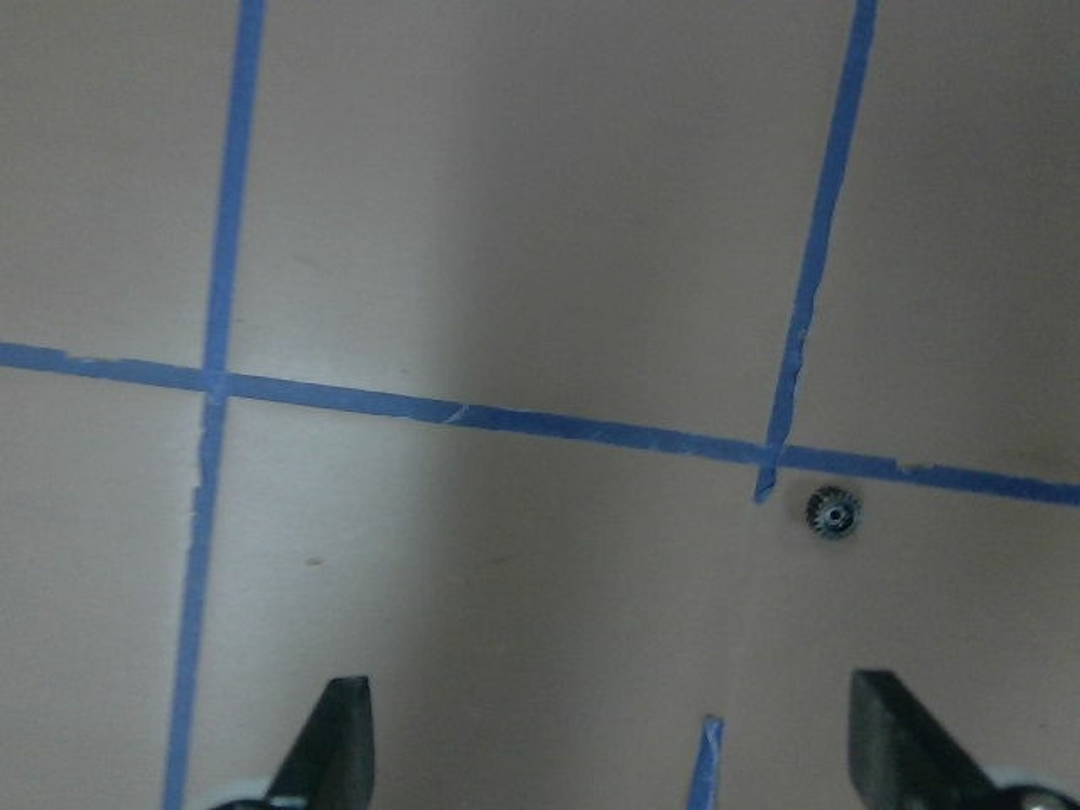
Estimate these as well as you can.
The range from the camera to the small black toothed gear located at (x=834, y=510) is 34 centimeters.
A grasp on the small black toothed gear located at (x=834, y=510) requires a jaw opening of about 2 centimeters.
